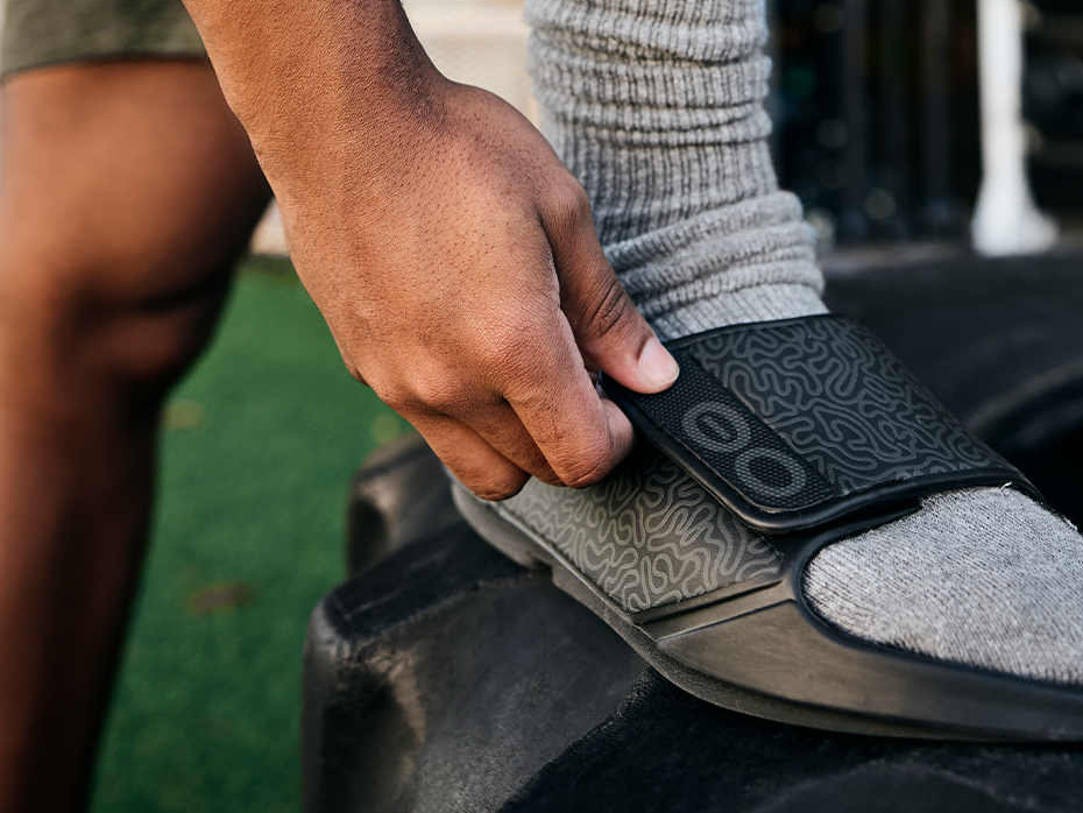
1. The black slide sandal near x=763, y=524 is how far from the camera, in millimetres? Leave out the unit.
415
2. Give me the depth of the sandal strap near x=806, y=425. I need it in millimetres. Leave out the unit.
442
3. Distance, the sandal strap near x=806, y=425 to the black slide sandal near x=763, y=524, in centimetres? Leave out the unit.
4.2
